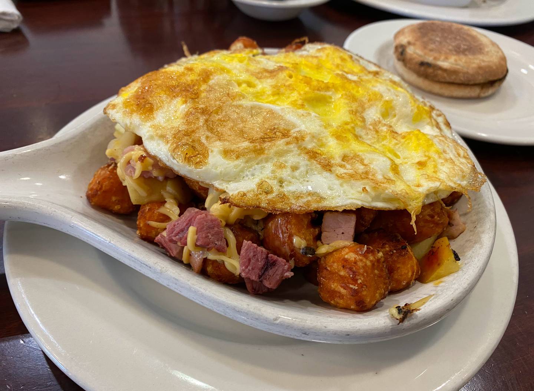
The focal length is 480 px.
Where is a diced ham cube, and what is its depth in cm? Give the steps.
Pixel: (338, 227)
Edges: (321, 235), (355, 217)
Size in pixels = √((355 - 321)² + (235 - 217)²) = 38 px
Real size ≈ 1.6 cm
Depth = focal length × real size / size in pixels = 480 × 1.6 / 38 = 20.2 cm
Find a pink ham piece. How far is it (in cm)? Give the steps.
Pixel: (203, 235)
Edges: (155, 241), (224, 231)
Size in pixels = √((224 - 155)² + (241 - 231)²) = 70 px
Real size ≈ 2.8 cm
Depth = focal length × real size / size in pixels = 480 × 2.8 / 70 = 19.2 cm
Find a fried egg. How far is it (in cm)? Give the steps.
Pixel: (297, 131)
Edges: (112, 102), (484, 176)
Size in pixels = √((484 - 112)² + (176 - 102)²) = 379 px
Real size ≈ 16.2 cm
Depth = focal length × real size / size in pixels = 480 × 16.2 / 379 = 20.5 cm
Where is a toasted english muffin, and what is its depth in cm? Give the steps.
Pixel: (449, 59)
Edges: (394, 43), (506, 75)
Size in pixels = √((506 - 394)² + (75 - 43)²) = 116 px
Real size ≈ 8.5 cm
Depth = focal length × real size / size in pixels = 480 × 8.5 / 116 = 35.2 cm
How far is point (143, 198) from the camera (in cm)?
21.3
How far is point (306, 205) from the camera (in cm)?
18.5
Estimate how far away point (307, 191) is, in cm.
18.7
